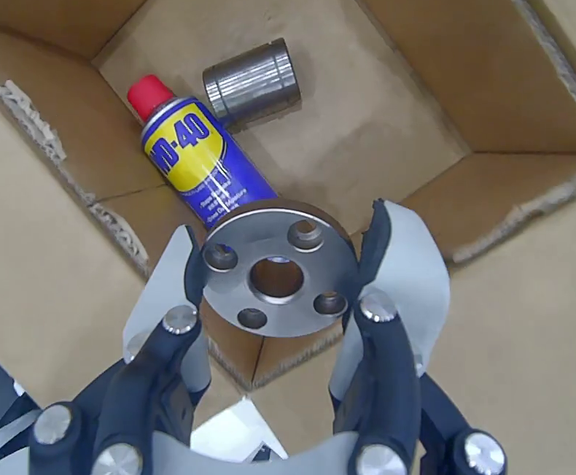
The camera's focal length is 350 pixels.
From the viewpoint of this photo, the short metal cylinder at [252, 85] is 10.6 in away.
Comparing how far pixel [178, 61] and pixel [186, 148] are from the camera, the nearer is pixel [186, 148].
Measured from the camera, pixel [479, 238] is 7.2 in away.
Relative to the camera, pixel [82, 230] sits at a depth of 7.3 in.
Weighing pixel [127, 257] against pixel [176, 53] for camera distance, the nearer is pixel [127, 257].
The distance between the lens and pixel [13, 222] is 7.3 in.
